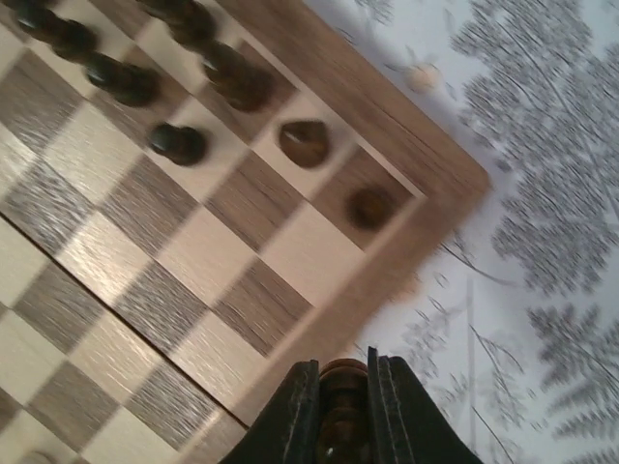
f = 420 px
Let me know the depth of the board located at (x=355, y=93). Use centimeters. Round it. 16 cm
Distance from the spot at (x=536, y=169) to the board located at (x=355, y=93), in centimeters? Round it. 9 cm
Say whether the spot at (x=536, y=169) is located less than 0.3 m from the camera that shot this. Yes
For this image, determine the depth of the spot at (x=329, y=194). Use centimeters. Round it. 17 cm
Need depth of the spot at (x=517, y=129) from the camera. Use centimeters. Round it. 18 cm
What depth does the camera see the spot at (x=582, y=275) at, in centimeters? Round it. 18 cm
